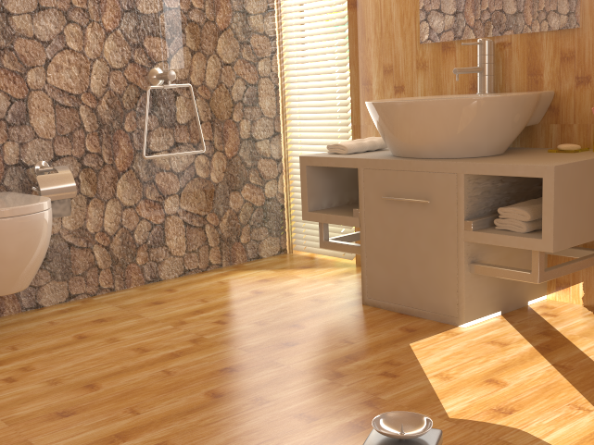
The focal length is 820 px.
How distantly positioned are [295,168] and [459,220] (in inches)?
57.2

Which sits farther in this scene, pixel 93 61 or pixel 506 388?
pixel 93 61

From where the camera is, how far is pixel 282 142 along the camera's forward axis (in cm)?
415

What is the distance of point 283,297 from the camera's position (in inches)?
133

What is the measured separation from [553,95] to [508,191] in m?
0.40

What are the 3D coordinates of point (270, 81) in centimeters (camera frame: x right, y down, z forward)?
(-13, -69, 406)

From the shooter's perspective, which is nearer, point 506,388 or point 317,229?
point 506,388

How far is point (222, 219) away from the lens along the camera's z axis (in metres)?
3.94

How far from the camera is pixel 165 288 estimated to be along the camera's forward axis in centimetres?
363

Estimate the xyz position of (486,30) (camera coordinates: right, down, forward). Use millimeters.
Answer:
(712, -725, 3223)

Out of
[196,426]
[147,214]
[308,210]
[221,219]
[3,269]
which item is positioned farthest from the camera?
[221,219]

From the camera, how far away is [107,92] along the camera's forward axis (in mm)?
3472

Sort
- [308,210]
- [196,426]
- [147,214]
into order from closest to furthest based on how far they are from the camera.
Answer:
[196,426] → [308,210] → [147,214]

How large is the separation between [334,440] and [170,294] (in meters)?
1.66

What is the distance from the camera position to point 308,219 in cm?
339

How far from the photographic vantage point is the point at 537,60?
3.09 m

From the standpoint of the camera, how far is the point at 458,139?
2857mm

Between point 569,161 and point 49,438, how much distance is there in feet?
5.74

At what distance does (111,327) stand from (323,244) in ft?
3.04

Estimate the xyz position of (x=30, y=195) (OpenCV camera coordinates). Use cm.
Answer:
(-100, -10, 302)

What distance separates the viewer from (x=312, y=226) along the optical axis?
413cm

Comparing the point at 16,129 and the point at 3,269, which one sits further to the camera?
the point at 16,129

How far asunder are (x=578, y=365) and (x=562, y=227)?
429mm
